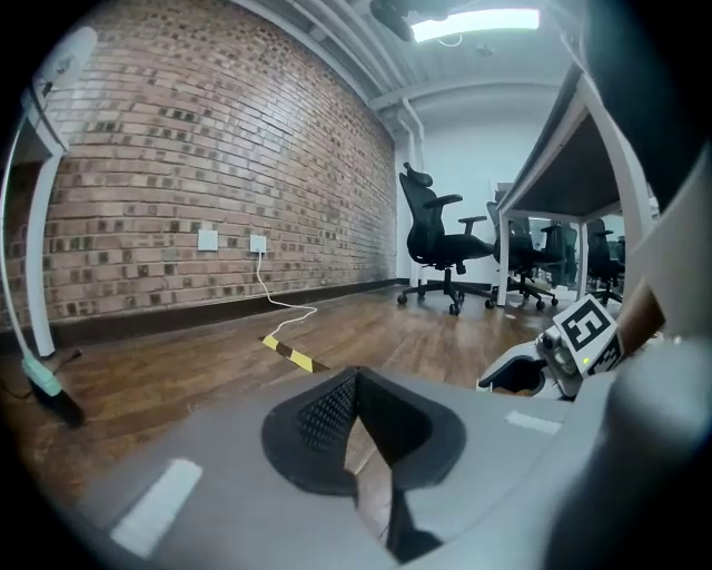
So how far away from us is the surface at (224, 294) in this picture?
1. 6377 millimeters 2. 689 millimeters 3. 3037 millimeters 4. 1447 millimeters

2.

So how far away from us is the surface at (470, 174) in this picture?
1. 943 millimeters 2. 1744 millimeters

2.

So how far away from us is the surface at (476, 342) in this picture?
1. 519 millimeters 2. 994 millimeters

1.

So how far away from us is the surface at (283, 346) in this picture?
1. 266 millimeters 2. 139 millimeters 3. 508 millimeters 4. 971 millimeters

3.

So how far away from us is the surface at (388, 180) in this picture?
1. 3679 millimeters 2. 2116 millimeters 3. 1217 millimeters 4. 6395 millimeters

2.

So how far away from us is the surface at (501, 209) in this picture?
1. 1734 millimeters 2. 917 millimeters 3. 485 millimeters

2.

